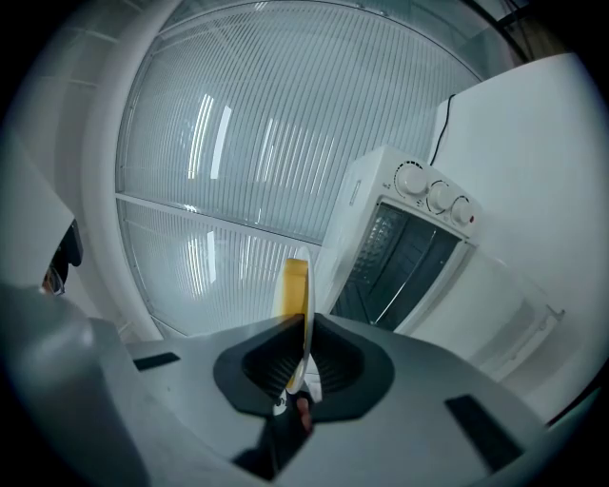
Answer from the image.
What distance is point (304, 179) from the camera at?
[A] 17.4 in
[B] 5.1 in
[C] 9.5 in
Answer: A
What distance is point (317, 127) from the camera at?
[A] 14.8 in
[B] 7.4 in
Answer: A
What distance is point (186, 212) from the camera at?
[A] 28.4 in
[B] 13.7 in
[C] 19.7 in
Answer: C
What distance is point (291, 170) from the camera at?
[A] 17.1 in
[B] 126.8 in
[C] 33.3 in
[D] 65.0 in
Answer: A
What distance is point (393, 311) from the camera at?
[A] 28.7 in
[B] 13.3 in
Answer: B
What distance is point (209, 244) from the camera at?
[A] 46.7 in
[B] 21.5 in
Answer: B
